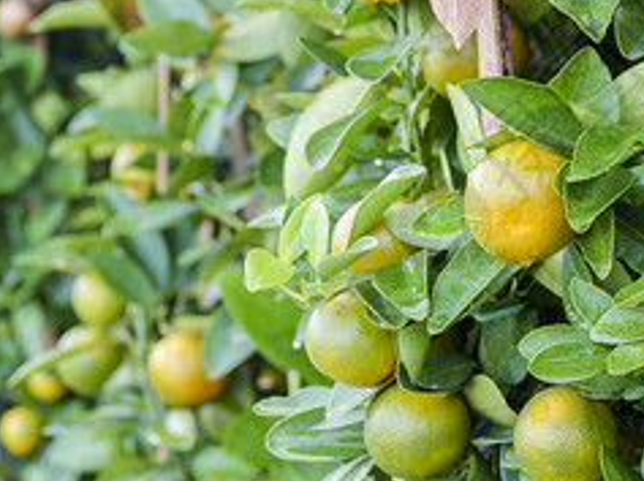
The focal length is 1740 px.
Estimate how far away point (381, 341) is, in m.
0.595
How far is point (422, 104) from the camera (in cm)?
64.4
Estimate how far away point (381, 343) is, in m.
0.595
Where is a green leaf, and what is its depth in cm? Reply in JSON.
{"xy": [528, 110], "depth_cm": 54.9}
